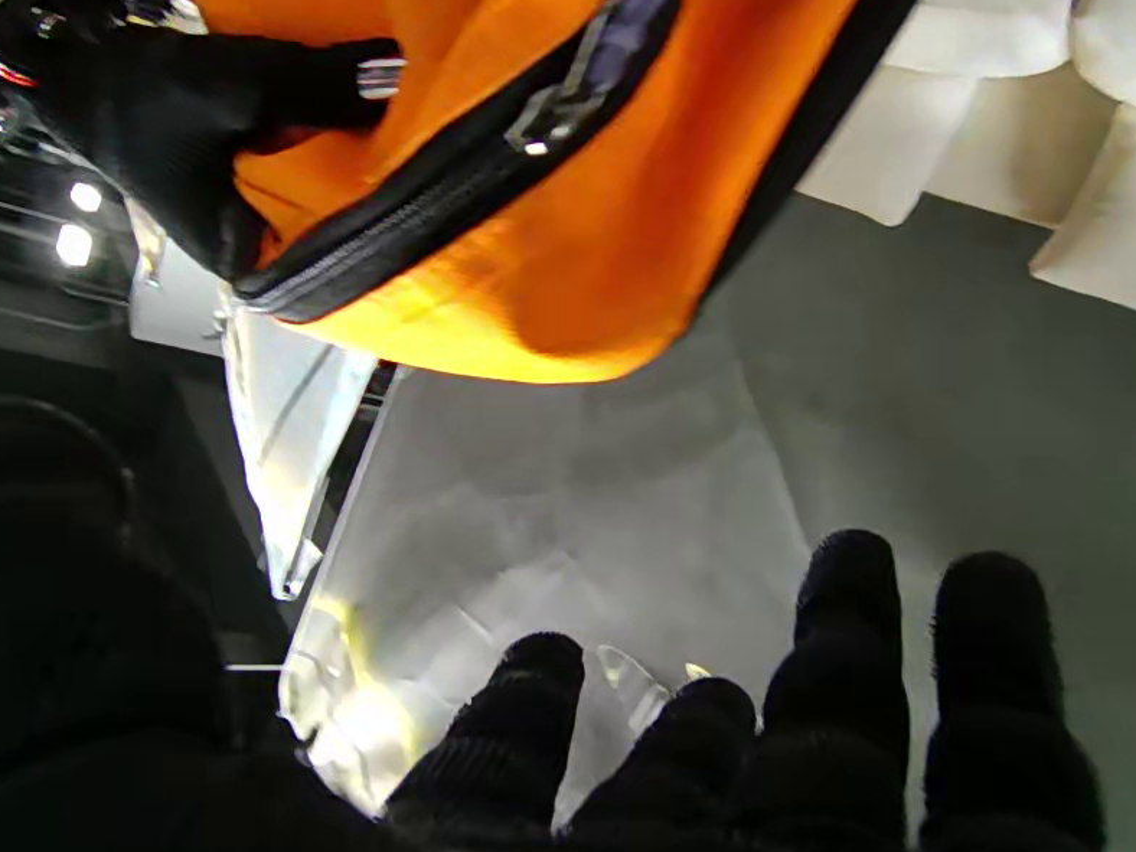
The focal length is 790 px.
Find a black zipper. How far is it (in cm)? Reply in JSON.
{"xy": [467, 175], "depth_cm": 13.3}
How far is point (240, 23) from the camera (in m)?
0.24
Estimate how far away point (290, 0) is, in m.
0.24
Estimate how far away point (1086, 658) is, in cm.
52.4
